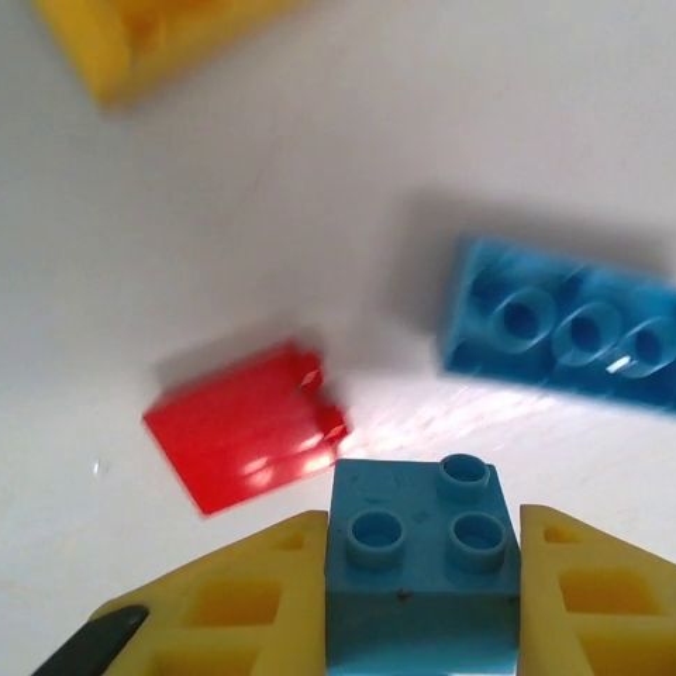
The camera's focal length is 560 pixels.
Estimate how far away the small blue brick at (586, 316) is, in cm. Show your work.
Physical size ~ 3.0 cm
Opposite edges: (571, 391), (597, 266)
Size in the image = sqrt((597 - 571)**2 + (391 - 266)**2) = 128 px
Depth = focal length * physical size / size in the image = 560 * 3.0 / 128 = 13.1 cm
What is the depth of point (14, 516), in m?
0.153
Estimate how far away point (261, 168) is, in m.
0.132
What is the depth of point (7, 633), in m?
0.164
